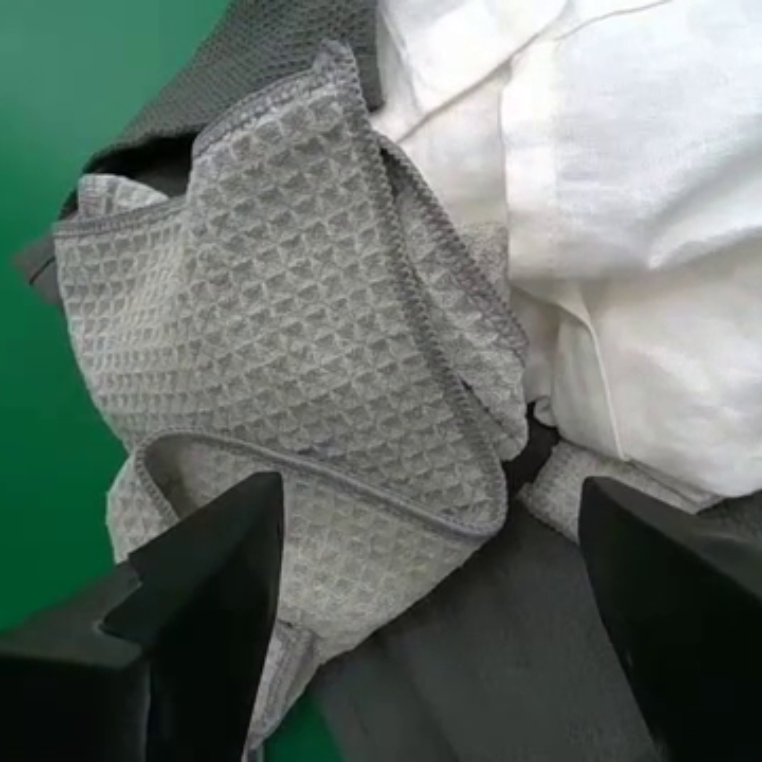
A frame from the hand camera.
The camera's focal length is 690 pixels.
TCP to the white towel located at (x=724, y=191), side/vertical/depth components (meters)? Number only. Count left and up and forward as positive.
[-0.071, +0.043, +0.068]
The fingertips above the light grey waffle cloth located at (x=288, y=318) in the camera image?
no
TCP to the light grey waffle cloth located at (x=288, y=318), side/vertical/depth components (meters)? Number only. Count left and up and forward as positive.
[+0.032, +0.010, +0.079]
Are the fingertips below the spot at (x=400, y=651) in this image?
no
